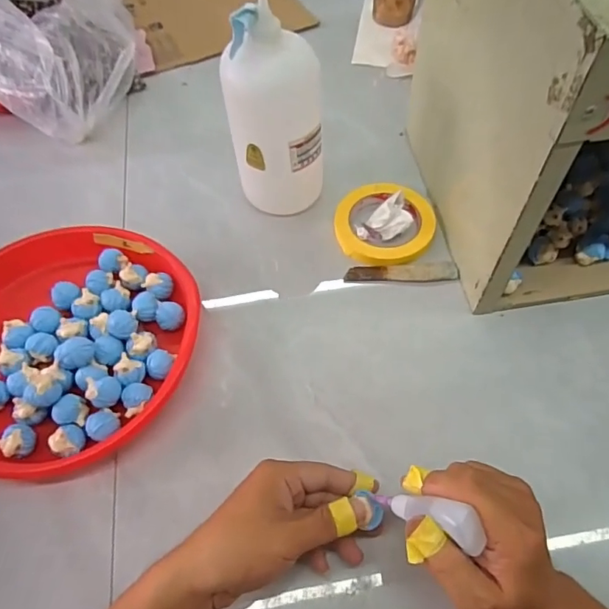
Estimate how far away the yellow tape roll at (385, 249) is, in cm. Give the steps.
Endpoints: (333, 224), (437, 224)
True size ≈ 11.5 cm
Size in pixels = 437 − 333 = 104 px
Focal length ≈ 500 px
Distance from the camera = focal length × true size / size in pixels = 500 × 11.5 / 104 = 55.3 cm
